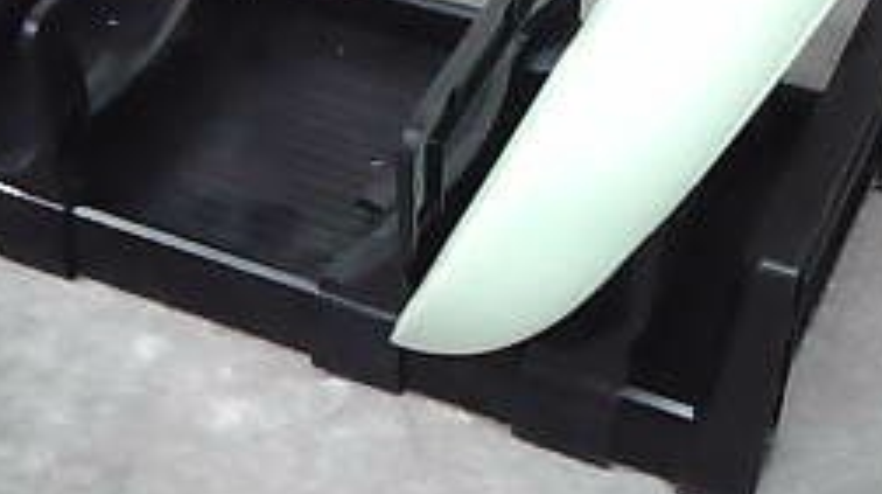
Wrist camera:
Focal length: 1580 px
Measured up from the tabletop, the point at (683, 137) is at 122 millimeters.
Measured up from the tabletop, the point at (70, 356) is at 0 millimeters.
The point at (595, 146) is 125 millimeters above the tabletop.
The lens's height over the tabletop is 295 millimeters.
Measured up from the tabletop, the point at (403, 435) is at 0 millimeters.
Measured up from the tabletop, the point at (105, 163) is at 16 millimeters.
